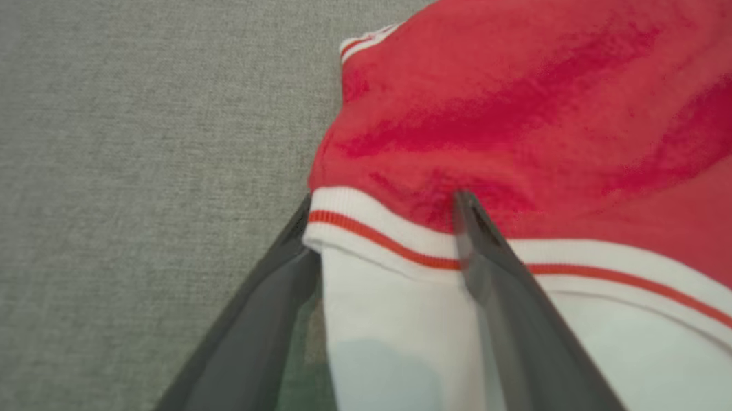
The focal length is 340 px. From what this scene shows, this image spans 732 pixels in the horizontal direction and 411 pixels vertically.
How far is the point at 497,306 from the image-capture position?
0.072 metres

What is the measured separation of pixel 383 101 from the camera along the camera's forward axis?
0.347 feet

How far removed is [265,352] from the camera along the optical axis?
0.066 meters

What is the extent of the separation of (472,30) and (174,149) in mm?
112

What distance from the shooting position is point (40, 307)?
0.299 feet

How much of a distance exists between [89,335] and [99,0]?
145 millimetres

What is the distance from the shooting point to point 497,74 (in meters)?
0.111

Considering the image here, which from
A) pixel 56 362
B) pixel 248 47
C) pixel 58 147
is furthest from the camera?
pixel 248 47

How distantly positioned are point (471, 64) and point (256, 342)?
10.5 centimetres

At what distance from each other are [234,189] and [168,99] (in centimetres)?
4.7

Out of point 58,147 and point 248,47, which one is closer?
point 58,147

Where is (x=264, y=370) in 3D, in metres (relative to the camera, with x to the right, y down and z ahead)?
(-0.019, 0.031, 0.066)

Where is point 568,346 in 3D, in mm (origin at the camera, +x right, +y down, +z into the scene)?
(37, 26, 59)

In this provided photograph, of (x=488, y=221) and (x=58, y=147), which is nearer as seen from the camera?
(x=488, y=221)

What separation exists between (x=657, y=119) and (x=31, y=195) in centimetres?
21.9

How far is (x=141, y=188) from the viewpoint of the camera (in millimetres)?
106

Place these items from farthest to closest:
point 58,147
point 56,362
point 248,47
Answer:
point 248,47 > point 58,147 > point 56,362

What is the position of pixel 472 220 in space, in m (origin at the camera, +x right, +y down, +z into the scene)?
(0.029, 0.004, 0.088)

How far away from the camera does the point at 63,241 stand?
0.098 metres

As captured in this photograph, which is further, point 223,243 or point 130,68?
point 130,68

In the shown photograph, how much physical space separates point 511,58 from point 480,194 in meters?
0.052

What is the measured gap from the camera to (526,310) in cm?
6.7

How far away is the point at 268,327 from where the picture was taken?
0.068m
